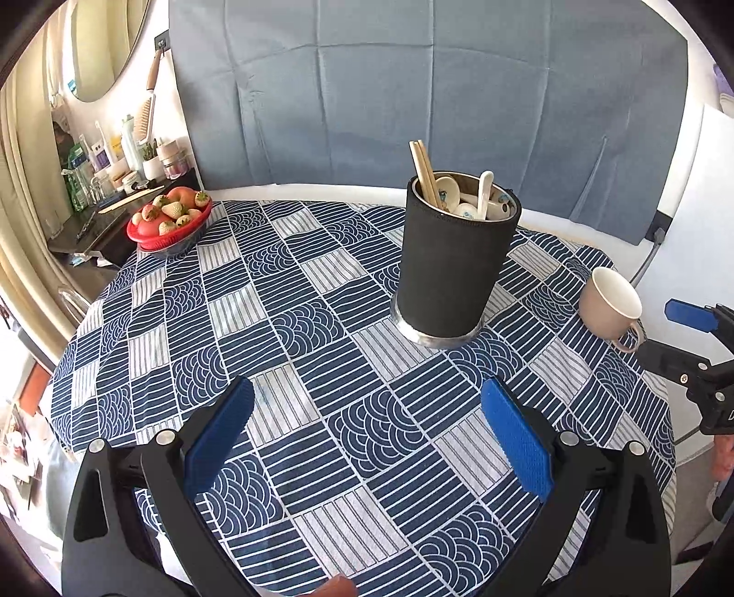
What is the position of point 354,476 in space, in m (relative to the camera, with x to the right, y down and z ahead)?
(-0.010, 0.159, 0.216)

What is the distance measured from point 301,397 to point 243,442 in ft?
0.257

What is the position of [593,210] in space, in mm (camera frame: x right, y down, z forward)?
(506, -196, 451)

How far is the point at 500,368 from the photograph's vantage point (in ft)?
0.938

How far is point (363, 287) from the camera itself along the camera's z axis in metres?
0.377

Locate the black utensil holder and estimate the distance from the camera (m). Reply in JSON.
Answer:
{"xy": [452, 271], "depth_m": 0.236}

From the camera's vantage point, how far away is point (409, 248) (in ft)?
0.842

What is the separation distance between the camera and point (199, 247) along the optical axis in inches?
17.35

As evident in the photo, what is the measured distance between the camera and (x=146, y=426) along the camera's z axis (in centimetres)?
22.9

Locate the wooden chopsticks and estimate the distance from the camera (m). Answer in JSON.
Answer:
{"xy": [424, 172], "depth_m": 0.245}

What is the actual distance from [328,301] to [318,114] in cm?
38.3

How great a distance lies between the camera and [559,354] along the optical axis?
291mm

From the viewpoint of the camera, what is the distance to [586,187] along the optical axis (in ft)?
1.394

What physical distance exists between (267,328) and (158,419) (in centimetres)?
18.2

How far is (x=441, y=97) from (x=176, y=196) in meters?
0.517

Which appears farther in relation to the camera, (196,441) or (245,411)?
(245,411)

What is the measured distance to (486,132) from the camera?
16.60 inches

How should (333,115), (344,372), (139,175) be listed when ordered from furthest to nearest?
1. (139,175)
2. (333,115)
3. (344,372)

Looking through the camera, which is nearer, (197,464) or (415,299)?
(197,464)
